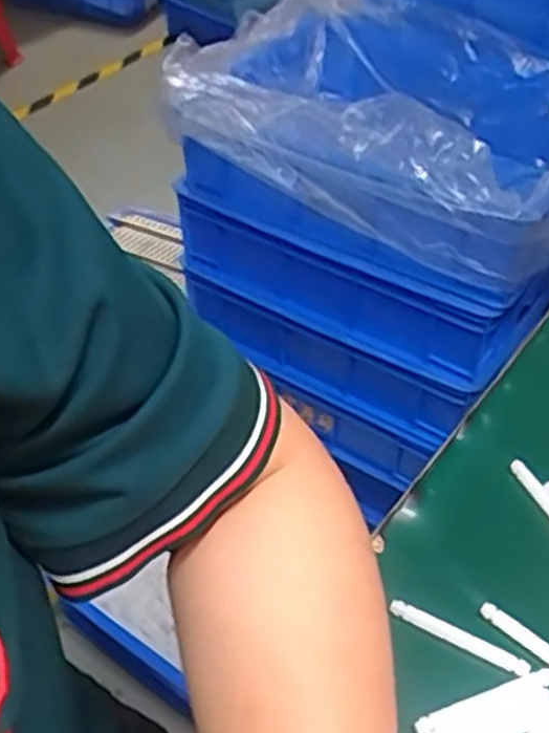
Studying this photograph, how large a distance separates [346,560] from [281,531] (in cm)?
2.6

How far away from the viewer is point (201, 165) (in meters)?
0.849

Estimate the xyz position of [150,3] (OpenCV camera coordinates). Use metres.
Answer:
(-0.335, -0.987, 2.351)

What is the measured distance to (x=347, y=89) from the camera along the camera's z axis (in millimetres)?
1037

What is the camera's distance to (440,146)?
2.484 ft

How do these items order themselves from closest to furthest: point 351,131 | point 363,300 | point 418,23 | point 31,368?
point 31,368, point 351,131, point 363,300, point 418,23

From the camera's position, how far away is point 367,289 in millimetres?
865

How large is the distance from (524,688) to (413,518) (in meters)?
0.086

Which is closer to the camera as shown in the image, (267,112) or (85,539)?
(85,539)

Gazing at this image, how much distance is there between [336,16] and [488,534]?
0.826 m

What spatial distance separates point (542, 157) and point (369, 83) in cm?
23.2

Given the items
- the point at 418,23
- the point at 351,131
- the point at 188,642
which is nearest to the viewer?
the point at 188,642

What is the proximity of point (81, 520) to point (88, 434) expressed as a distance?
29mm

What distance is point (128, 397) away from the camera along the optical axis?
25.1cm

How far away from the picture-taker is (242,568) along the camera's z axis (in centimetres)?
28.1

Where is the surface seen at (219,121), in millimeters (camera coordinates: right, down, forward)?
(-51, -234, 812)

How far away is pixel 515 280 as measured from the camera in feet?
2.515

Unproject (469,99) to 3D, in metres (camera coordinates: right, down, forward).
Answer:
(0.232, -0.314, 0.976)

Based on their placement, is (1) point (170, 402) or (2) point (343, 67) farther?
(2) point (343, 67)

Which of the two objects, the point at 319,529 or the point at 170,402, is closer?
the point at 170,402

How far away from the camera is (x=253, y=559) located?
0.930 ft

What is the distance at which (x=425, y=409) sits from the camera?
0.919m

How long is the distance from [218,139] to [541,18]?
41.7 centimetres
